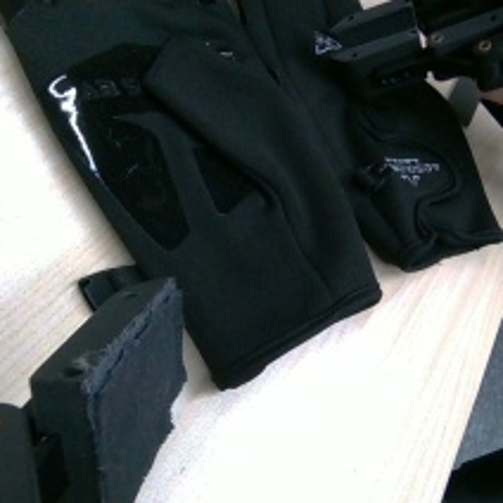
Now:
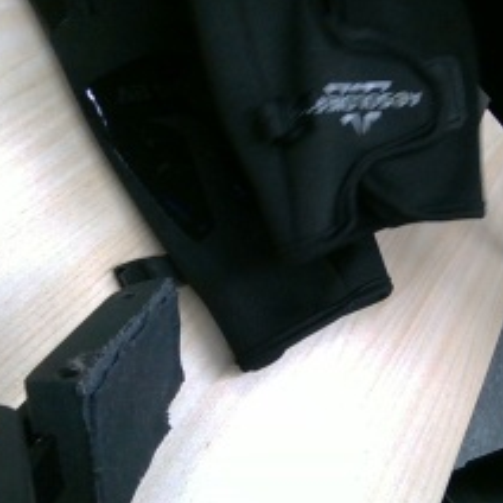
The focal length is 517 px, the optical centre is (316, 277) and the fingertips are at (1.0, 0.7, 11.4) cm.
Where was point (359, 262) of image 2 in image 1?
[345, 269]
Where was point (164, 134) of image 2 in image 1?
[134, 133]
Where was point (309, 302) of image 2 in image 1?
[293, 313]
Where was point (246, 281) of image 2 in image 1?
[223, 292]
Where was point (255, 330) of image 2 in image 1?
[233, 345]
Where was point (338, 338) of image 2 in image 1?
[324, 348]
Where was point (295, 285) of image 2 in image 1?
[277, 295]
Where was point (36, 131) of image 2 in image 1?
out of view
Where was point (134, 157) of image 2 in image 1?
[99, 159]
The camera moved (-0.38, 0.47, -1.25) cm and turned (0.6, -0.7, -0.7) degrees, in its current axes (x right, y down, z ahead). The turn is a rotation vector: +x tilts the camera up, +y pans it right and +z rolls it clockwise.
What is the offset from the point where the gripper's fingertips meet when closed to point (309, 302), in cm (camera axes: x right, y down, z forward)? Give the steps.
Same point in image 1: (293, 313)
Lens distortion: small
Corrected for the turn = (293, 313) rotated by (-0.6, 0.7, 0.7) degrees = (299, 318)
Parallax in y = 318 - 302 = 16 px
Pixels from centre = 318 - 277 = 41 px
Depth = (focal length × move down - pixels from centre × move ahead) / parallax = (517 × 0.47 - 41 × (-1.25)) / 16 = (242.99 - (-51.25)) / 16 = 294.24 / 16 = 18.4 cm
Right of the camera = (x - centre x) × depth / focal length = (309 - 316) × 18.4 / 517 = -0.2 cm
Down from the camera = (y - centre y) × depth / focal length = (302 - 277) × 18.4 / 517 = 0.9 cm
From the fingertips = (right, down, depth) - fingertips = (-0.2, 0.9, 18.4) - (1.0, 0.7, 11.4) = (-1.2, 0.2, 7.0) cm
If I closed now, would that point be between the fingertips? no
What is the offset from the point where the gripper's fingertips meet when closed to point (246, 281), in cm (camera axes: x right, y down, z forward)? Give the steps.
Same point in image 1: (223, 292)
Lens distortion: small
Corrected for the turn = (223, 292) rotated by (-0.6, 0.7, 0.7) degrees = (229, 296)
Parallax in x = 229 - 246 = -17 px
Pixels from centre = 229 - 316 = -87 px
Depth = (focal length × move right - pixels from centre × move ahead) / parallax = (517 × (-0.38) - (-87) × (-1.25)) / (-17) = (-196.46 - 108.75) / (-17) = -305.21 / (-17) = 18.0 cm
Right of the camera = (x - centre x) × depth / focal length = (246 - 316) × 18.0 / 517 = -2.4 cm
Down from the camera = (y - centre y) × depth / focal length = (281 - 277) × 18.0 / 517 = 0.1 cm
From the fingertips = (right, down, depth) - fingertips = (-2.4, 0.1, 18.0) - (1.0, 0.7, 11.4) = (-3.4, -0.6, 6.6) cm
If I closed now, would that point be between the fingertips? no
